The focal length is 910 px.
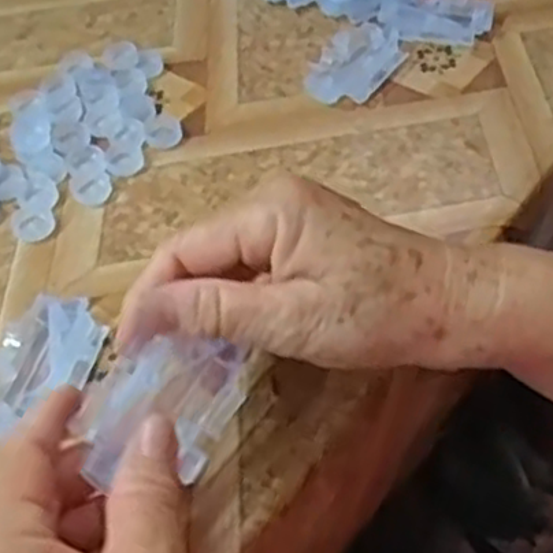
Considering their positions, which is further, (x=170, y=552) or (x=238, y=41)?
(x=238, y=41)

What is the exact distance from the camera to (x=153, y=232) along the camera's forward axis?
46.2 centimetres

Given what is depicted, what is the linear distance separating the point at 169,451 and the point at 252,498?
0.067 metres

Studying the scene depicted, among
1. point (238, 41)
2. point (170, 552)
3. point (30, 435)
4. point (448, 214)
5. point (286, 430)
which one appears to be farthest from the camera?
point (238, 41)

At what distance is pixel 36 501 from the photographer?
286 millimetres

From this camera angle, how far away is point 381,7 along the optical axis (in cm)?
57.0

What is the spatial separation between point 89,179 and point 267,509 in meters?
0.216

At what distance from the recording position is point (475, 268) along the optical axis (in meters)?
0.325

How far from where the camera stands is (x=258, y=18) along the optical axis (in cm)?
59.5

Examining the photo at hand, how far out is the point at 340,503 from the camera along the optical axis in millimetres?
380

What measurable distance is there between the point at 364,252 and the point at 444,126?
0.208 meters

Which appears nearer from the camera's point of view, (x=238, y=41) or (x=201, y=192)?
(x=201, y=192)

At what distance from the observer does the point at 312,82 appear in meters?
0.530

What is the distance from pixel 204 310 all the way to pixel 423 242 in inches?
3.24

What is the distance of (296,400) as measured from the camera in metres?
0.384

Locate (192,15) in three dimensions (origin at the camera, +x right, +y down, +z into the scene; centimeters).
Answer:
(-5.7, -17.6, 60.0)

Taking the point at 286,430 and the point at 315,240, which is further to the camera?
the point at 286,430

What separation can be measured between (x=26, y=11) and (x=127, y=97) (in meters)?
0.144

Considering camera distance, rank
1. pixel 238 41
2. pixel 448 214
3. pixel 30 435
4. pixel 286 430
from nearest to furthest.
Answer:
pixel 30 435 → pixel 286 430 → pixel 448 214 → pixel 238 41

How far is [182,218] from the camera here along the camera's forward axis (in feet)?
1.531

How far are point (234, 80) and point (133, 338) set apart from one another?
0.843 ft

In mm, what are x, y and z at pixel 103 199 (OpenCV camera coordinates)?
(-91, -41, 482)

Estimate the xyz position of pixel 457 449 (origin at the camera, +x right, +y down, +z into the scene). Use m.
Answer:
(0.118, 0.111, 0.596)
